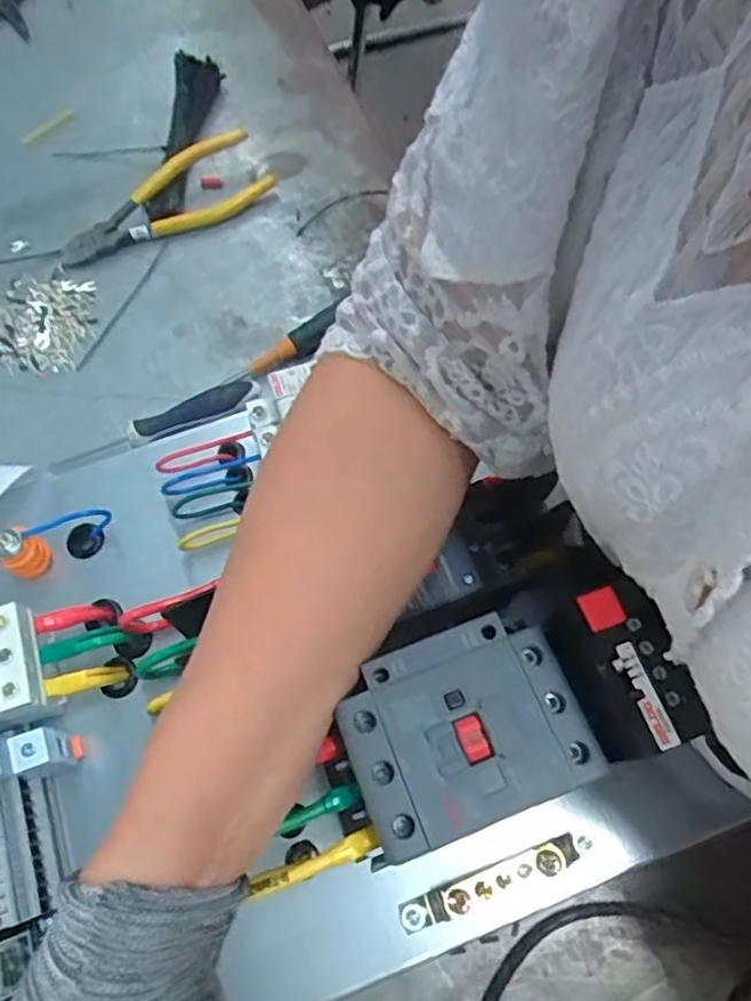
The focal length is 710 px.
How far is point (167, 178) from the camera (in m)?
0.538
